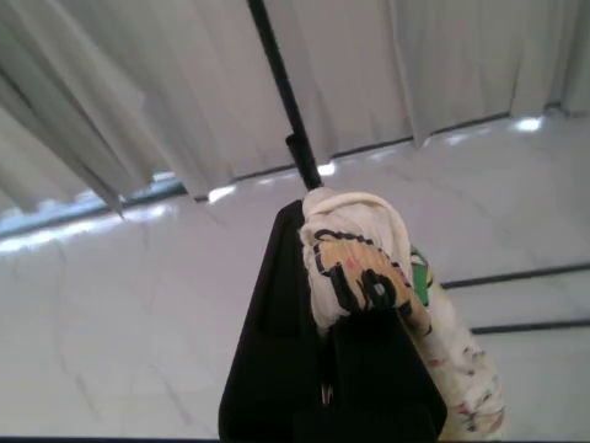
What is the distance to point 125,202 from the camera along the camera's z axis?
72.40 inches

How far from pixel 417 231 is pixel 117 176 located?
122.4 centimetres

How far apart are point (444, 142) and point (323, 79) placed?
54.4 centimetres

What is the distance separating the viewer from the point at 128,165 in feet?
5.34

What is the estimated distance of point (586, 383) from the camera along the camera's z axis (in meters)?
0.99

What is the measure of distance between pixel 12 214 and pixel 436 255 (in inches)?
80.13

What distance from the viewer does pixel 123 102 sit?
1.35 m

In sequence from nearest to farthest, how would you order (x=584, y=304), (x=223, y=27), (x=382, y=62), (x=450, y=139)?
(x=584, y=304)
(x=223, y=27)
(x=382, y=62)
(x=450, y=139)

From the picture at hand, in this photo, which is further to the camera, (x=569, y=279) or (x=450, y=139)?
(x=450, y=139)

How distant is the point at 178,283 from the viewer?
1.53 meters

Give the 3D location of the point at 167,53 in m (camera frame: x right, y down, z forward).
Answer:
(-0.432, -0.571, 1.327)

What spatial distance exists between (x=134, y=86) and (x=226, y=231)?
2.107 ft

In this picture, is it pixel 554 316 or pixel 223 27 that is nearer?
pixel 554 316

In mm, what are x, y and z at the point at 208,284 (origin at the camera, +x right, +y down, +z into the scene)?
(-327, 240, 1488)

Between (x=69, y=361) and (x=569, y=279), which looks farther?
(x=69, y=361)

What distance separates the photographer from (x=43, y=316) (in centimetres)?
160.3

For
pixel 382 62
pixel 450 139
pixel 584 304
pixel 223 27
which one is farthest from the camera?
pixel 450 139

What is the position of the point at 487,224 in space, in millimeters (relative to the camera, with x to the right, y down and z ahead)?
(628, 11, 1332)

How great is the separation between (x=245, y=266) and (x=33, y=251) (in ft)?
3.76

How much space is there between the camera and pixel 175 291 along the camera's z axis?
4.960 ft

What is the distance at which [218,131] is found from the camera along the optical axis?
5.207ft

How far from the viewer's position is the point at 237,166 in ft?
5.70

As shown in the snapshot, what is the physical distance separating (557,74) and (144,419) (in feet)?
5.92
